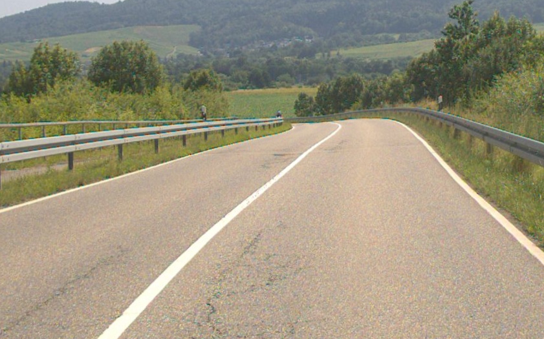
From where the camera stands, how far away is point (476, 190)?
47.6 ft

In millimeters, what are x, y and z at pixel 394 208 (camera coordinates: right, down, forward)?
(1482, 449, 12605)

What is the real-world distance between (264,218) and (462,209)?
237 centimetres

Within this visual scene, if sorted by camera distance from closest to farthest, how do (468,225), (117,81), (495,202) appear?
1. (468,225)
2. (495,202)
3. (117,81)

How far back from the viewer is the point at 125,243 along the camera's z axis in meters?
10.1

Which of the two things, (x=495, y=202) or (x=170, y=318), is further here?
(x=495, y=202)

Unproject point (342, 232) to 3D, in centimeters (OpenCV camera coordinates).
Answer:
(71, 60, 1043)

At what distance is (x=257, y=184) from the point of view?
16780 mm

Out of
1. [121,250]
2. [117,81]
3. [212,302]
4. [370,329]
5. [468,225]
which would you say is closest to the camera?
[370,329]

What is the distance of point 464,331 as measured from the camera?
630 cm

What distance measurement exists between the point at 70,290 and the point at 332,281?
191 cm

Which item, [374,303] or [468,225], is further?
[468,225]

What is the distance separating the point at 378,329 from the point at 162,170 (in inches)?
594

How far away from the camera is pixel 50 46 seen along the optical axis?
45445 mm

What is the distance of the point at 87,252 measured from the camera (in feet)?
31.5

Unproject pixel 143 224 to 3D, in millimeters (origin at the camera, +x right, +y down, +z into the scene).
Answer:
(-1388, 564, 11601)

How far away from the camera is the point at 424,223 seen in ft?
36.1

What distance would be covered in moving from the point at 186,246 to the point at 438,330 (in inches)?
149

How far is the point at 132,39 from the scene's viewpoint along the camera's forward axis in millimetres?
61124

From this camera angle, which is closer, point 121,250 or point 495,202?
point 121,250

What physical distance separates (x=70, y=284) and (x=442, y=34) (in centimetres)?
5471

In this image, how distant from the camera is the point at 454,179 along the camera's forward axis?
1659 centimetres

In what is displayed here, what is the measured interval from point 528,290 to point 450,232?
284cm
